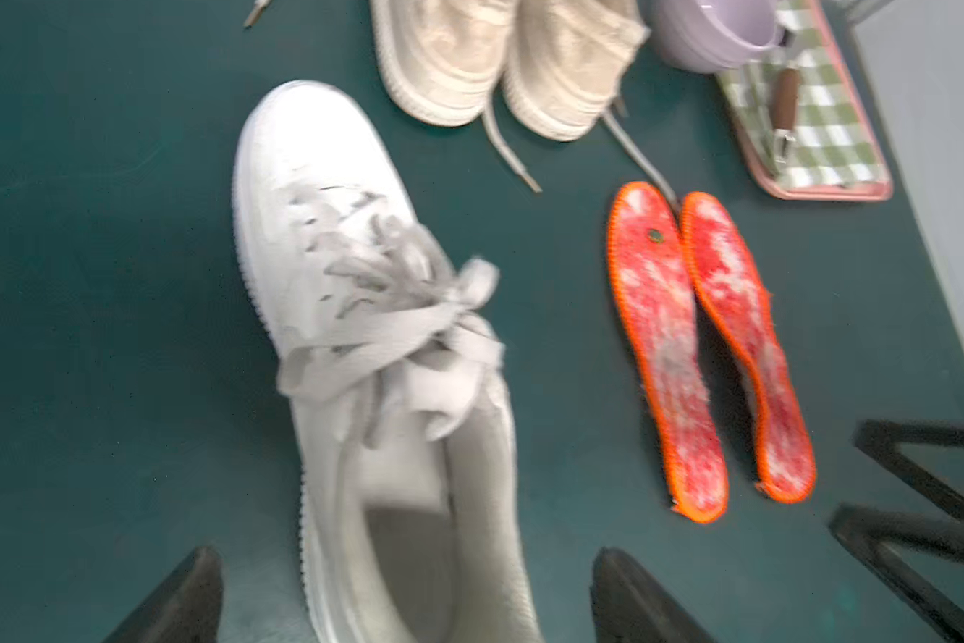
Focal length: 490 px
Suppose scene points in front of the lens get negative z values. Which object's z is the maximum of the two, the shoe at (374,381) or the orange-edged red-and-white insole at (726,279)? the shoe
Would a rightward swipe starting at the shoe, as seen by the camera, head toward the orange-edged red-and-white insole? yes
If I drag the orange-edged red-and-white insole straight away from the shoe, which way does it move in the image, right or left? right
Once the picture is rotated 180 degrees, which would have the smaller top-origin y pixel value, the shoe or the orange-edged red-and-white insole? the shoe
